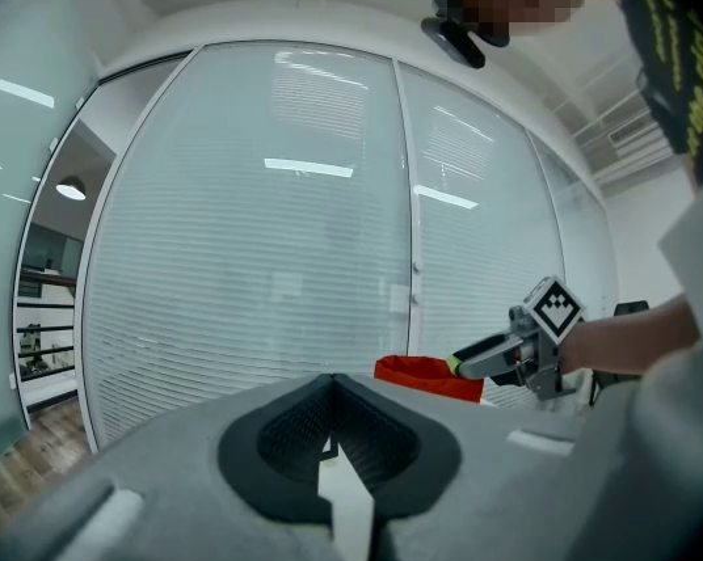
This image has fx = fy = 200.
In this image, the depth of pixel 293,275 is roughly 503mm.
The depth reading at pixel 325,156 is 567mm.
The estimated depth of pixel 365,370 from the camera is 520mm.
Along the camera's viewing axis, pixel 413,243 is 591mm out.
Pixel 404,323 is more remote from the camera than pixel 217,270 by 109mm.
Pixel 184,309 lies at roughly 419mm from the camera.
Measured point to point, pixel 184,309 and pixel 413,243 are 684mm apart.
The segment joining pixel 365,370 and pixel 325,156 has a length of 658mm.
